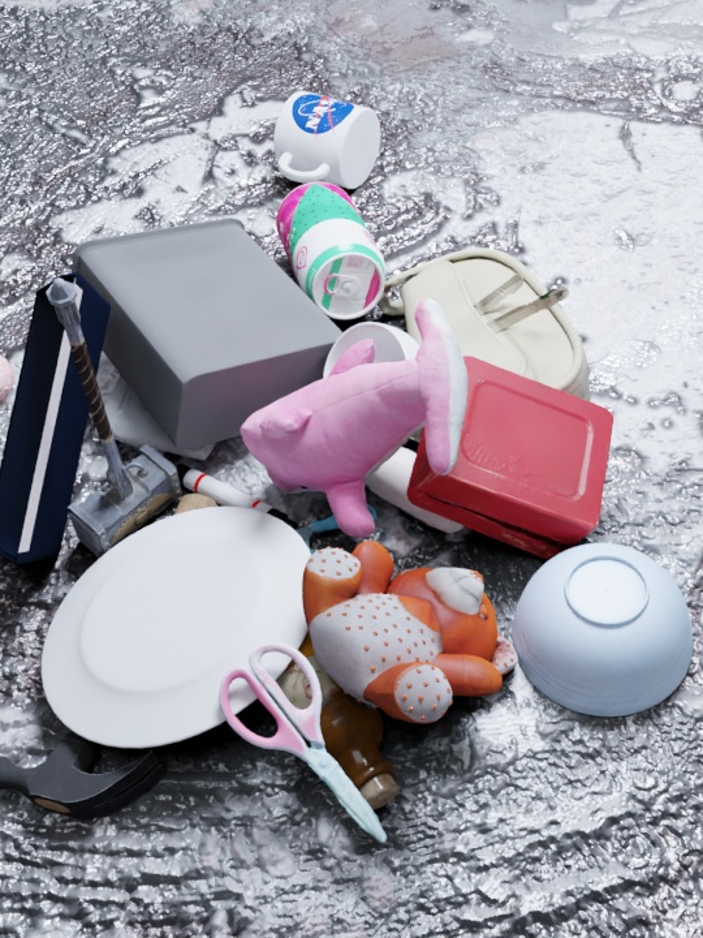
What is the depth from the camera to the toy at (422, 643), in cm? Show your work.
Edge pixels: (314, 647), (513, 649)
Real size across the line of sight ~ 15.8 cm
Apparent size = sqrt((513 - 314)**2 + (649 - 647)**2) = 199 px
Focal length ~ 1190 px
Distance from the camera = focal length * real size / apparent size = 1190 * 15.8 / 199 = 94.5 cm
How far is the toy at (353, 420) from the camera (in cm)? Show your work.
Edge pixels: (276, 486), (463, 358)
Real size across the line of sight ~ 19.1 cm
Apparent size = sqrt((463 - 276)**2 + (486 - 358)**2) = 227 px
Distance from the camera = focal length * real size / apparent size = 1190 * 19.1 / 227 = 100.1 cm
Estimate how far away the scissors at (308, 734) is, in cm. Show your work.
Edge pixels: (289, 647), (373, 838)
Real size across the line of sight ~ 15.5 cm
Apparent size = sqrt((373 - 289)**2 + (838 - 647)**2) = 209 px
Distance from the camera = focal length * real size / apparent size = 1190 * 15.5 / 209 = 88.3 cm
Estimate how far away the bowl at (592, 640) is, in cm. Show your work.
Edge pixels: (512, 629), (692, 629)
Real size across the line of sight ~ 14.6 cm
Apparent size = 692 - 512 = 180 px
Distance from the camera = focal length * real size / apparent size = 1190 * 14.6 / 180 = 96.5 cm
